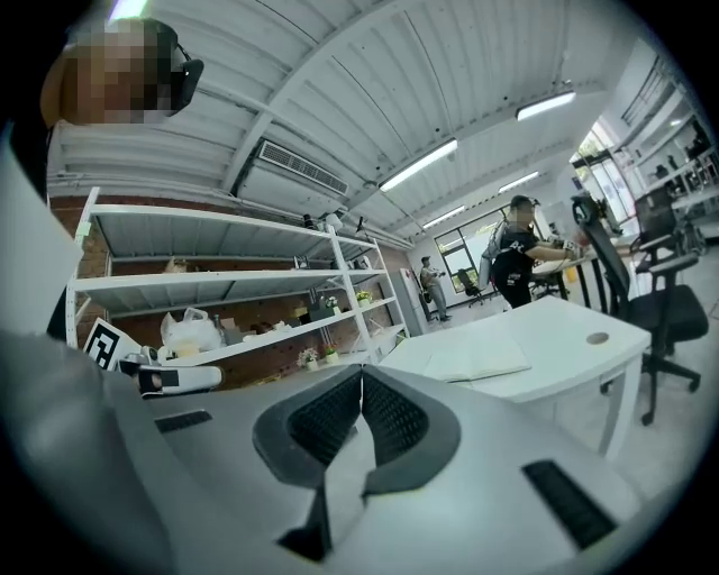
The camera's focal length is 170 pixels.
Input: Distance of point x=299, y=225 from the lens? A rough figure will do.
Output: around 2.3 m
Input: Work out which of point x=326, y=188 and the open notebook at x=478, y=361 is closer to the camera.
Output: the open notebook at x=478, y=361
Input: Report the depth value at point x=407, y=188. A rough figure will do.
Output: around 3.0 m
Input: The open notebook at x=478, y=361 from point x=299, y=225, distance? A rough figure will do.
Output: around 2.5 m
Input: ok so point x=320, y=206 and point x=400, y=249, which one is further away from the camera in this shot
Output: point x=400, y=249
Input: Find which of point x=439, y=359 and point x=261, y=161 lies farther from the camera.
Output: point x=261, y=161
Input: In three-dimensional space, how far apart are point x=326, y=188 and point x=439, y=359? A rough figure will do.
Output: around 2.2 m
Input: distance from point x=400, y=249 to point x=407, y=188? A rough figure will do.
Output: around 2.9 m
